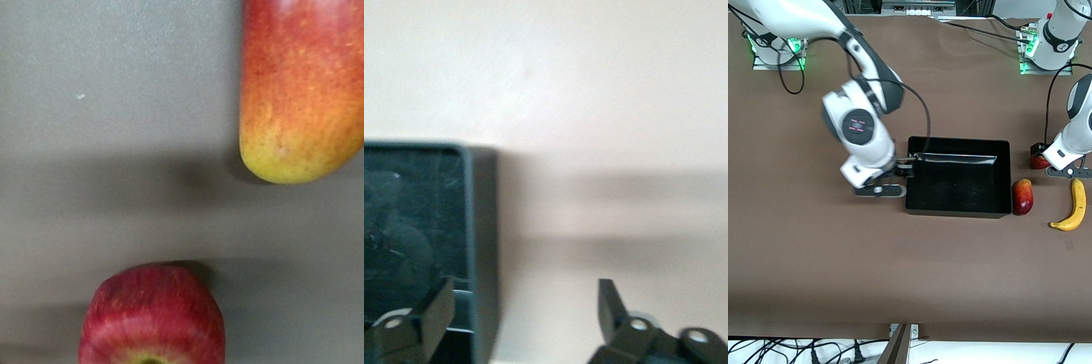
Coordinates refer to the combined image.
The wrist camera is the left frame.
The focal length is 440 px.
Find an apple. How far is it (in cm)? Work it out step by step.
Location: (150, 348)
Opposite edges: (78, 350), (224, 350)
Size in pixels = 224 - 78 = 146 px
Actual size ≈ 6.1 cm
Depth = focal length * actual size / size in pixels = 440 * 6.1 / 146 = 18.4 cm
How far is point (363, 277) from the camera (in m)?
0.225
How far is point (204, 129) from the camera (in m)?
0.205
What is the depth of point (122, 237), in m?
0.224
